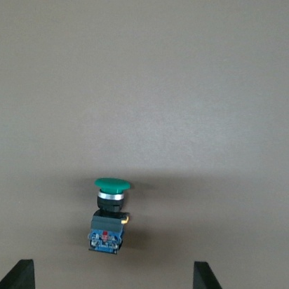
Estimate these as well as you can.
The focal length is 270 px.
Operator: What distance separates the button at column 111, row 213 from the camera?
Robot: I'd estimate 30.2 centimeters.
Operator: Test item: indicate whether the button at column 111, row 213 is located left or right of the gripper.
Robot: Left for the button at column 111, row 213.
